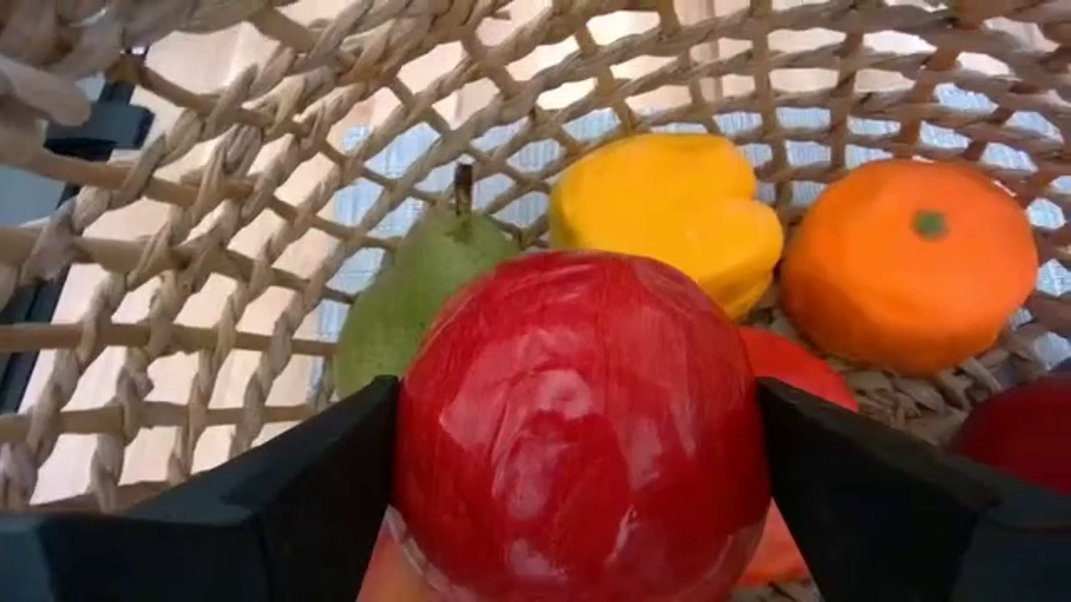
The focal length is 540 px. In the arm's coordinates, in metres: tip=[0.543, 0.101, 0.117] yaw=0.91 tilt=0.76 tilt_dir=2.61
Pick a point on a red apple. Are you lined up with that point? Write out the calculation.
Red apple: at (576, 418)
Where the gripper would land if lowered straight down: (583, 396)
Gap right in the picture: about 0.000 m
Gap up in the picture: about -0.009 m
Picture right, in the arm's axes = (cos(yaw), sin(yaw)) = (cos(0.91), sin(0.91)) = (0.614, 0.790)
Picture up, in the arm's axes = (-sin(yaw), cos(yaw)) = (-0.790, 0.614)
Move = gap right * picture right + gap up * picture up = 0.000 * (0.614, 0.790) + (-0.009) * (-0.790, 0.614) = (0.007, -0.006) m
Target = tip + move = (0.543, 0.101) + (0.007, -0.006) = (0.550, 0.095) m
Distance to move = sqrt(0.007^2 + (-0.006)^2) = 0.009 m
Lined up (within 0.02 m)? 0.009 < 0.02, so yes
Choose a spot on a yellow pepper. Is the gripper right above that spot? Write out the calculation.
Yellow pepper: at (670, 201)
Where the gripper would land if lowered straight down: (583, 396)
Gap right in the picture: about 0.029 m
Gap up in the picture: about 0.072 m
Picture right, in the arm's axes = (cos(yaw), sin(yaw)) = (cos(0.91), sin(0.91)) = (0.614, 0.790)
Picture up, in the arm's axes = (-sin(yaw), cos(yaw)) = (-0.790, 0.614)
Move = gap right * picture right + gap up * picture up = 0.029 * (0.614, 0.790) + 0.072 * (-0.790, 0.614) = (-0.039, 0.067) m
Target = tip + move = (0.543, 0.101) + (-0.039, 0.067) = (0.504, 0.168) m
Distance to move = sqrt((-0.039)^2 + 0.067^2) = 0.078 m
Lined up (within 0.02 m)? 0.078 >= 0.02, so no
